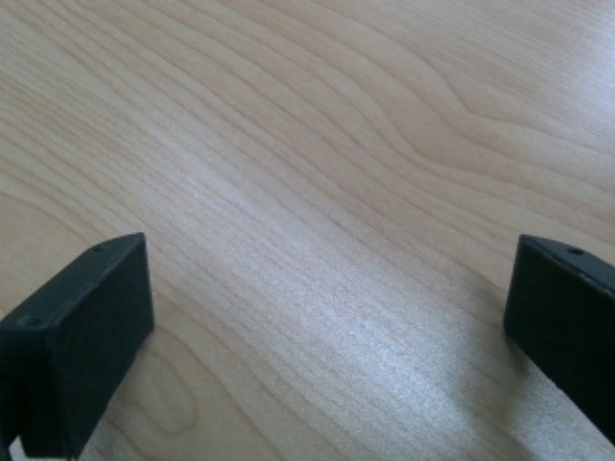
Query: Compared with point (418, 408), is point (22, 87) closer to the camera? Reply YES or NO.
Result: NO
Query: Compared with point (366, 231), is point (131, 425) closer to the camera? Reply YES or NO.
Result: YES
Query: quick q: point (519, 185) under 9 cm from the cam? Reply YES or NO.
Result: NO
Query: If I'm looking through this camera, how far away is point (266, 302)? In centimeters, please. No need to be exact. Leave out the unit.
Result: 10
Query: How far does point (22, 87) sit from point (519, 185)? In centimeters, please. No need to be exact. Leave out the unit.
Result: 16
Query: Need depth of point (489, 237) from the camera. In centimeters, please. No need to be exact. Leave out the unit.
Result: 11
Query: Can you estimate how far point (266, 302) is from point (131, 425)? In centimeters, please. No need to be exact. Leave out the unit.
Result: 4
